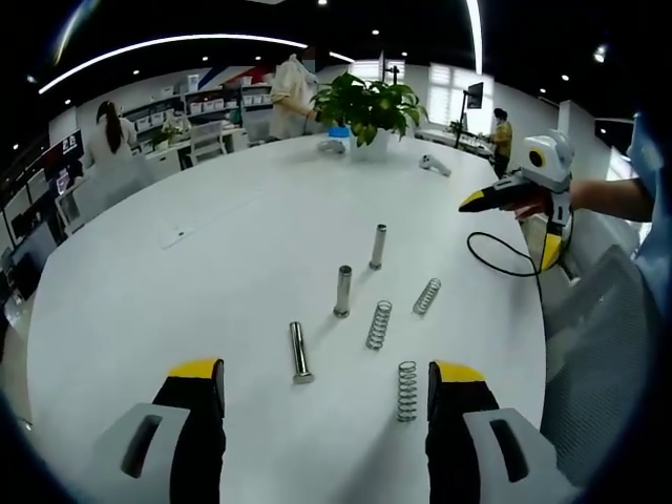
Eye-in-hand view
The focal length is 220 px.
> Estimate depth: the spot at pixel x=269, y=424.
The camera sees the spot at pixel x=269, y=424 at a depth of 13.2 cm.
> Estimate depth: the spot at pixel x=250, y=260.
The camera sees the spot at pixel x=250, y=260 at a depth of 28.5 cm.
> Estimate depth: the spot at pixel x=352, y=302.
The camera sees the spot at pixel x=352, y=302 at a depth of 23.3 cm.
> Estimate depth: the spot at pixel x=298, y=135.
The camera sees the spot at pixel x=298, y=135 at a depth of 131.5 cm.
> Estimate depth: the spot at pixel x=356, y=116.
The camera sees the spot at pixel x=356, y=116 at a depth of 59.1 cm.
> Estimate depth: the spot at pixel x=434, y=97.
The camera sees the spot at pixel x=434, y=97 at a depth of 366.4 cm.
